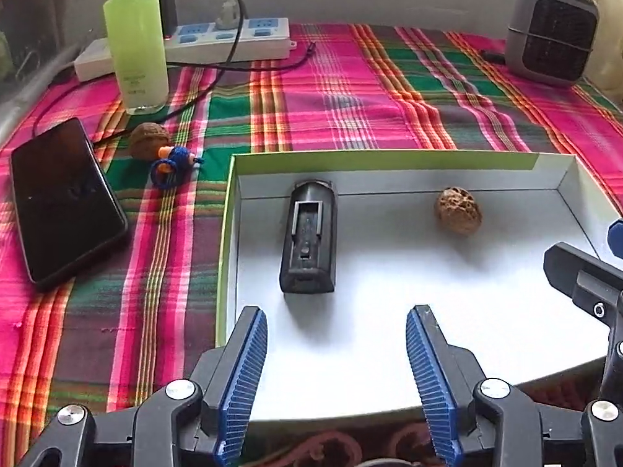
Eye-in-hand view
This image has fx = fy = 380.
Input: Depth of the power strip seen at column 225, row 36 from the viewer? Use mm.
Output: 374 millimeters from the camera.
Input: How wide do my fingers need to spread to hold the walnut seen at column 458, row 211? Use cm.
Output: 2.5 centimeters, roughly.
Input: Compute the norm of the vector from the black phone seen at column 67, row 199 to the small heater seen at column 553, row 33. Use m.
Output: Roughly 0.509 meters.
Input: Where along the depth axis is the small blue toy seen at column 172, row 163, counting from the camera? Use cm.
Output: About 23.0 centimeters from the camera.
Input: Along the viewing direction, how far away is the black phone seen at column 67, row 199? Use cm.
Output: 21.0 centimeters.
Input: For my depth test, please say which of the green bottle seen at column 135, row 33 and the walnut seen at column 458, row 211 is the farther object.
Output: The more distant is the green bottle.
